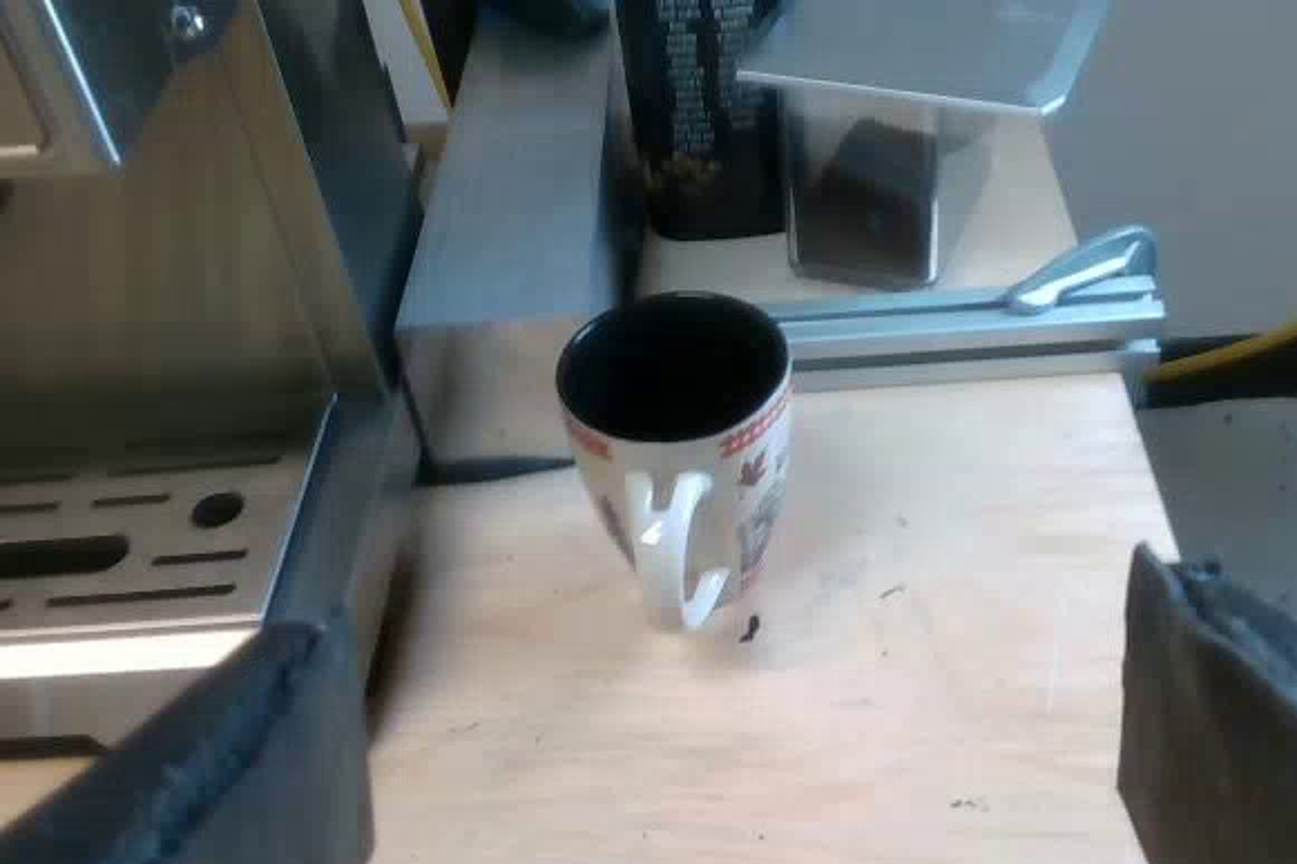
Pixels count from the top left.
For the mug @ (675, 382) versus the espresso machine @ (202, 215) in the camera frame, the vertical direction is down.
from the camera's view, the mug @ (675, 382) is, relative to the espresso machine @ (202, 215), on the right.
